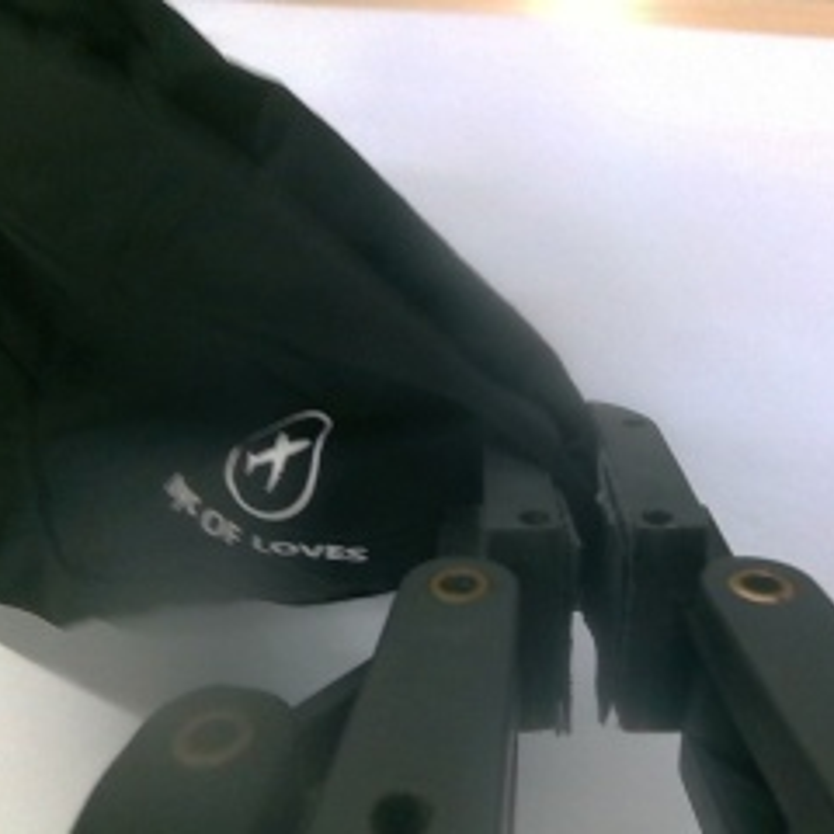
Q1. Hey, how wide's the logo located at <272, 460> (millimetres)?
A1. I'd say 16 millimetres.

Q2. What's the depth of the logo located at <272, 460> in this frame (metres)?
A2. Maybe 0.141 metres.

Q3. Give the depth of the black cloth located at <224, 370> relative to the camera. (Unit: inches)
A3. The depth is 5.4 inches.

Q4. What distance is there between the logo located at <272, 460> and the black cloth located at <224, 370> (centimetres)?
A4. The distance is about 1.9 centimetres.

